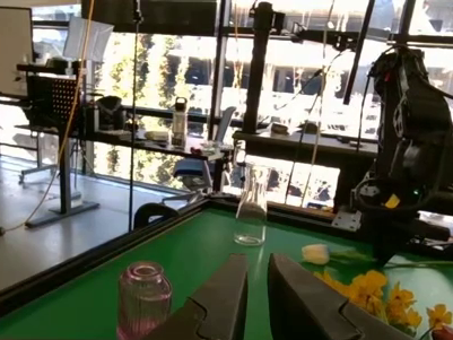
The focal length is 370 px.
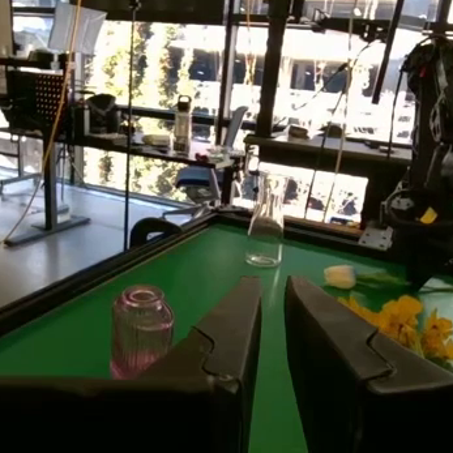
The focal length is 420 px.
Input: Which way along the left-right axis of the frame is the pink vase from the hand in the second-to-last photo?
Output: left
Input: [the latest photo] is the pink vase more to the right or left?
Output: left
